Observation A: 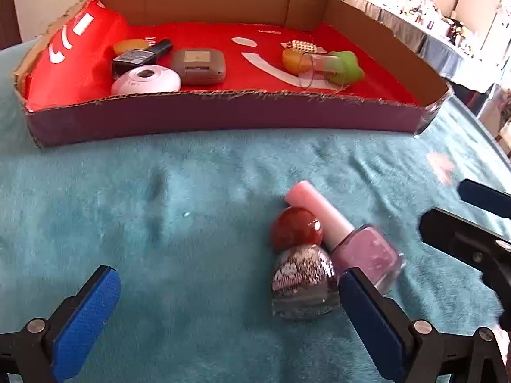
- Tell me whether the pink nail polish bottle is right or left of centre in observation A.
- Right
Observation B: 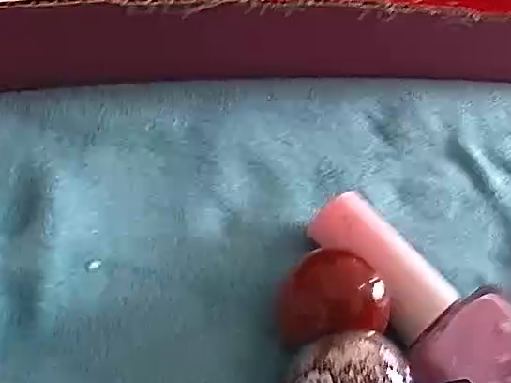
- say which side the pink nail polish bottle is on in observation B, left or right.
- Right
